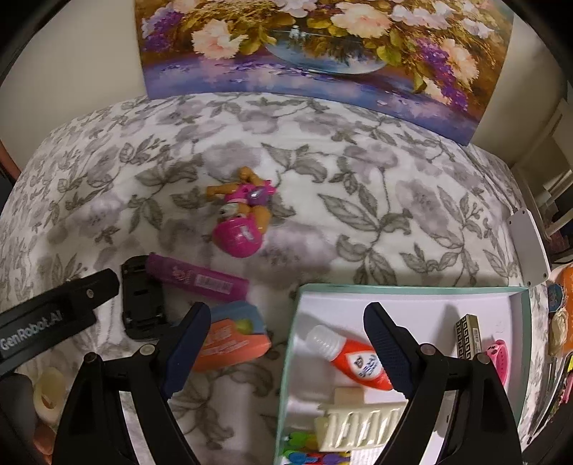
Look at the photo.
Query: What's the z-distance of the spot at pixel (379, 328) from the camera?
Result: 3.5 in
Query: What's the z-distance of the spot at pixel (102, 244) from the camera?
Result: 6.6 in
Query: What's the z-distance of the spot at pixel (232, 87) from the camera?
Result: 10.5 in
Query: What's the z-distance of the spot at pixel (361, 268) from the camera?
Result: 6.7 in
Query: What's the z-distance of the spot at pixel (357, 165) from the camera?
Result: 8.3 in
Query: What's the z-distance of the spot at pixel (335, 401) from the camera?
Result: 5.0 in
